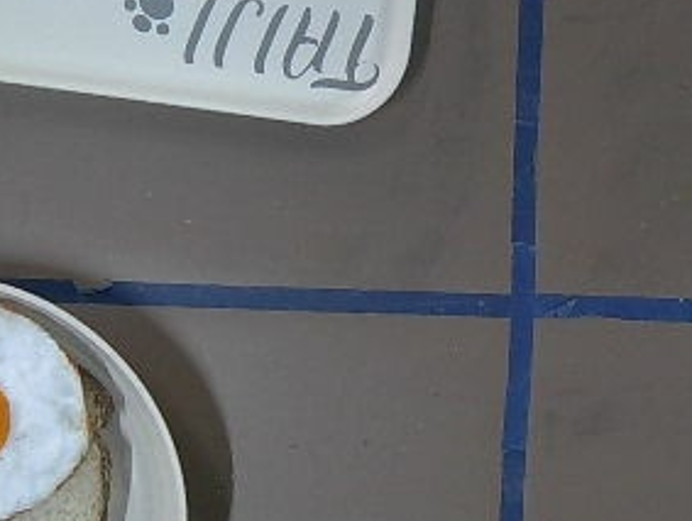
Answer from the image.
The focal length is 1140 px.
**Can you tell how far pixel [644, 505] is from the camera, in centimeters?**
Roughly 47.8 cm.

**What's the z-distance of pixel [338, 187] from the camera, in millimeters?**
482 mm or so.

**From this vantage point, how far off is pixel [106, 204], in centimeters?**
The depth is 49.3 cm.

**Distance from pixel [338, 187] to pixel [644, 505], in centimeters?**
18.9 cm

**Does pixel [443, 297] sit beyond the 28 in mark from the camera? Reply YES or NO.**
NO

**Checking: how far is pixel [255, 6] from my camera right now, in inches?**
About 18.8 in from the camera.

